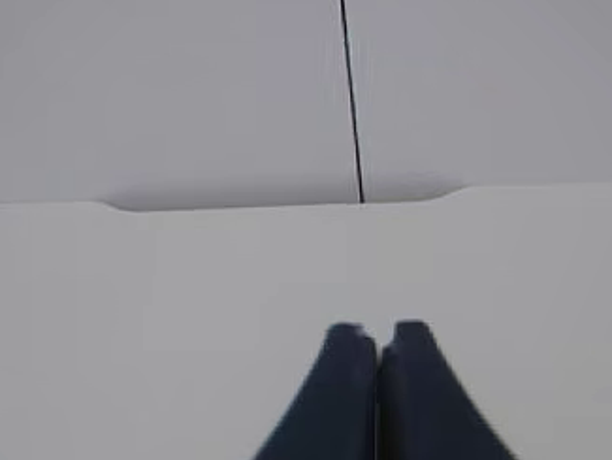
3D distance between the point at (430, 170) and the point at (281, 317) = 21cm
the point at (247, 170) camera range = 93cm
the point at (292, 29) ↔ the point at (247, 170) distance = 17cm
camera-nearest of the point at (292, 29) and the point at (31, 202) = The point at (292, 29)
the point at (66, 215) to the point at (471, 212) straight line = 42cm
